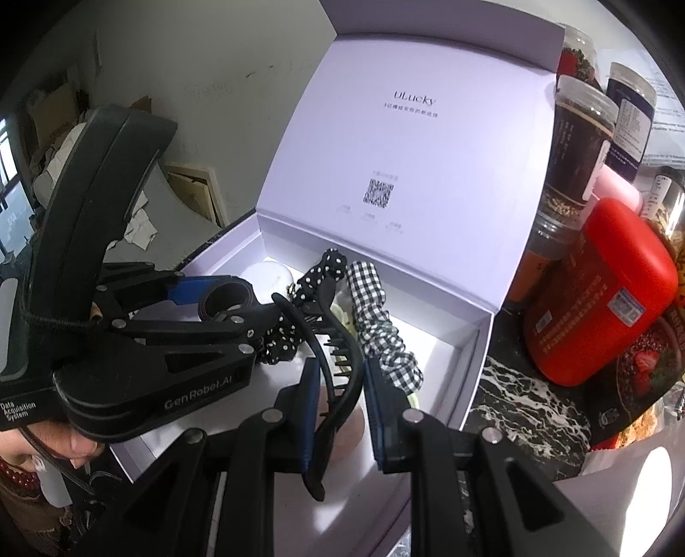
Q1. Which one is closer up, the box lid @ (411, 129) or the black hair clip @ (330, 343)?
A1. the black hair clip

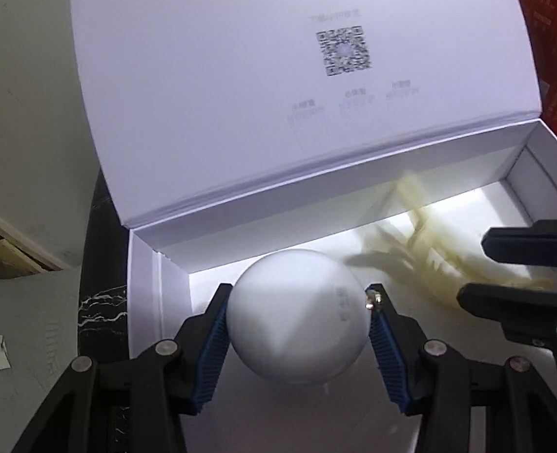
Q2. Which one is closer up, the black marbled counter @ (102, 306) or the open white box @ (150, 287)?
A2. the open white box

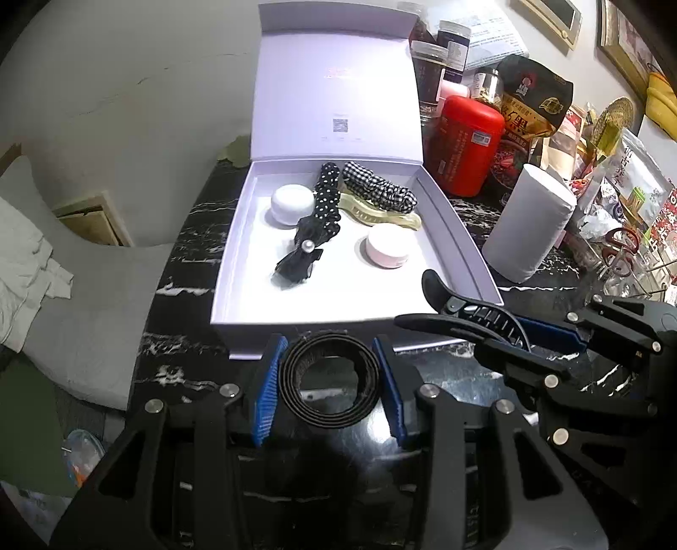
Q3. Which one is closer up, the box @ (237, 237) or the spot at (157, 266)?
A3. the box @ (237, 237)

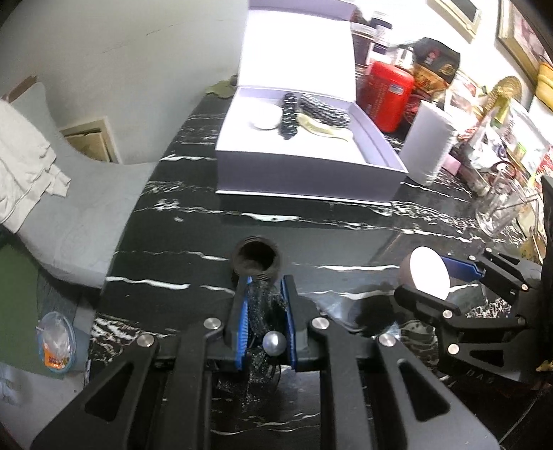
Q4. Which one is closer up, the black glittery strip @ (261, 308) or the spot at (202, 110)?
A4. the black glittery strip @ (261, 308)

